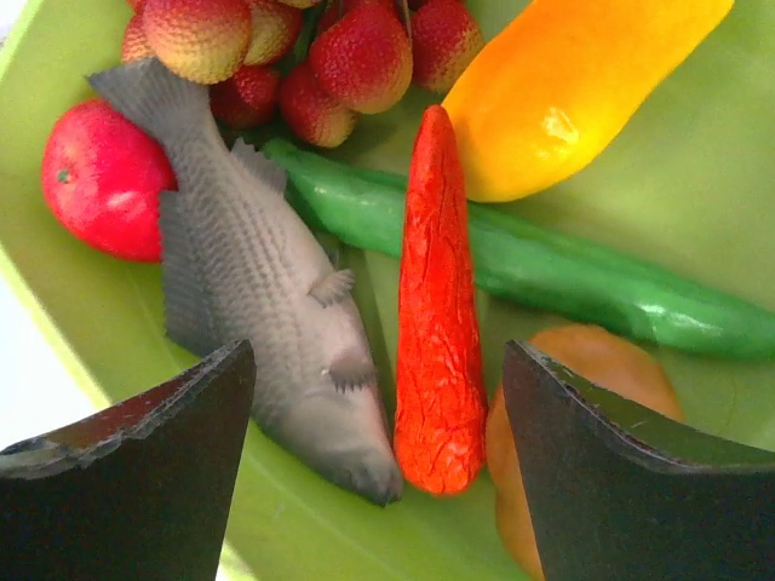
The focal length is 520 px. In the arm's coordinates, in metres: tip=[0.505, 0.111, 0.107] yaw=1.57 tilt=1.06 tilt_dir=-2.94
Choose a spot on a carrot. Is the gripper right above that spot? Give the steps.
Carrot: pixel (441, 390)
Spot straight below the gripper: (420, 355)
Offset right in the picture ≈ 0.007 m
Offset up in the picture ≈ -0.012 m
Picture right, in the arm's axes = (cos(yaw), sin(yaw)) = (cos(1.57), sin(1.57)) = (0.001, 1.000)
Picture up, in the arm's axes = (-sin(yaw), cos(yaw)) = (-1.000, 0.001)
Move = offset right × picture right + offset up × picture up = 0.007 × (0.001, 1.000) + (-0.012) × (-1.000, 0.001) = (0.012, 0.007) m
New position = tip + move = (0.505, 0.111) + (0.012, 0.007) = (0.517, 0.118) m
Length of the move = √(0.012² + 0.007²) = 0.014 m
Lined up (within 0.02 m)? 0.014 < 0.02, so yes
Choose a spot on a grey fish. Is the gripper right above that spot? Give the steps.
Grey fish: pixel (256, 285)
Spot straight below the gripper: (420, 355)
Offset right in the picture ≈ -0.065 m
Offset up in the picture ≈ 0.028 m
Picture right, in the arm's axes = (cos(yaw), sin(yaw)) = (cos(1.57), sin(1.57)) = (0.001, 1.000)
Picture up, in the arm's axes = (-sin(yaw), cos(yaw)) = (-1.000, 0.001)
Move = offset right × picture right + offset up × picture up = -0.065 × (0.001, 1.000) + 0.028 × (-1.000, 0.001) = (-0.028, -0.065) m
New position = tip + move = (0.505, 0.111) + (-0.028, -0.065) = (0.477, 0.046) m
Length of the move = √((-0.028)² + (-0.065)²) = 0.071 m
Lined up (within 0.02 m)? 0.071 ≥ 0.02, so no
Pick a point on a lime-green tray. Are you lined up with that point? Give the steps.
Lime-green tray: pixel (733, 188)
Spot straight below the gripper: (420, 355)
Offset right in the picture ≈ 0.116 m
Offset up in the picture ≈ 0.065 m
Picture right, in the arm's axes = (cos(yaw), sin(yaw)) = (cos(1.57), sin(1.57)) = (0.001, 1.000)
Picture up, in the arm's axes = (-sin(yaw), cos(yaw)) = (-1.000, 0.001)
Move = offset right × picture right + offset up × picture up = 0.116 × (0.001, 1.000) + 0.065 × (-1.000, 0.001) = (-0.065, 0.116) m
New position = tip + move = (0.505, 0.111) + (-0.065, 0.116) = (0.440, 0.227) m
Length of the move = √((-0.065)² + 0.116²) = 0.133 m
Lined up (within 0.02 m)? 0.133 ≥ 0.02, so no
